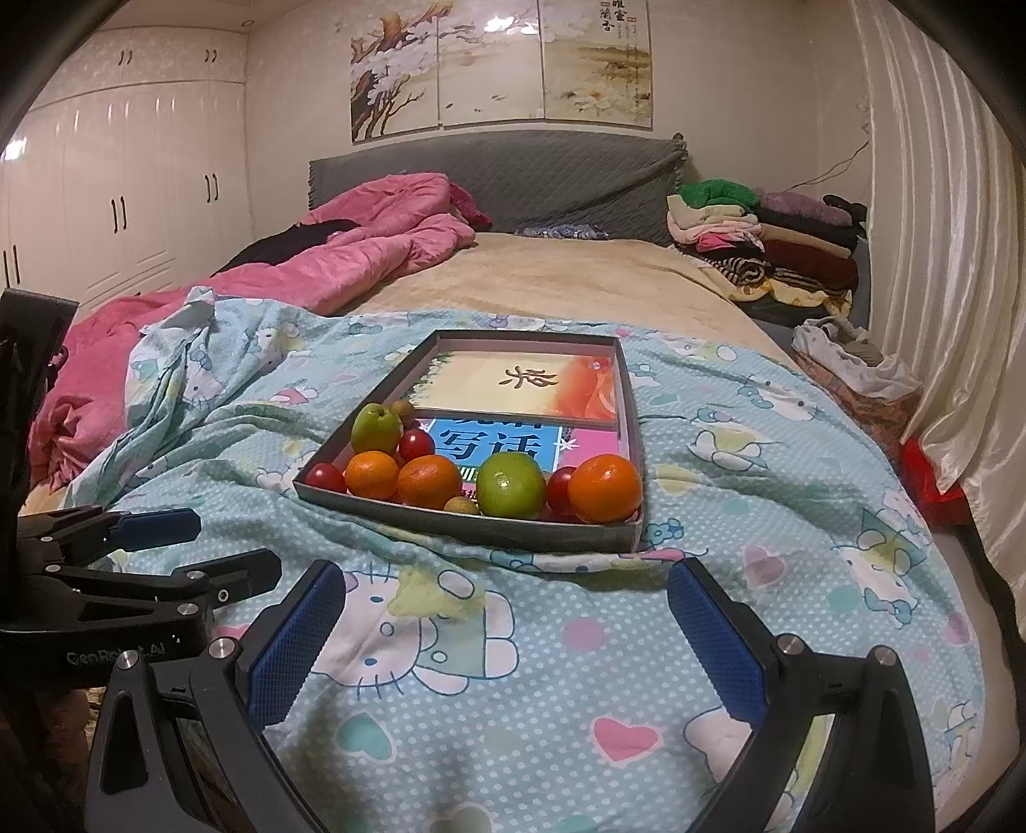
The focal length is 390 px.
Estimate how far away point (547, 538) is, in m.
0.209
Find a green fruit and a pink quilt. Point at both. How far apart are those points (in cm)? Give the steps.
Green fruit: at (511, 481), depth ≈ 22.3 cm
Pink quilt: at (415, 209), depth ≈ 139.3 cm
Gap across the image ≈ 109.3 cm
Depth gap = 139.3 − 22.3 = 117.0 cm
Distance = √(gap across the image² + depth gap²) = √(109.3² + 117.0²) = 160.1 cm
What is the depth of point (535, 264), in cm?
99.3
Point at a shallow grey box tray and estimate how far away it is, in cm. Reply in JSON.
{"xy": [504, 533], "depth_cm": 21.4}
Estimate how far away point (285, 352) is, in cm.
50.1
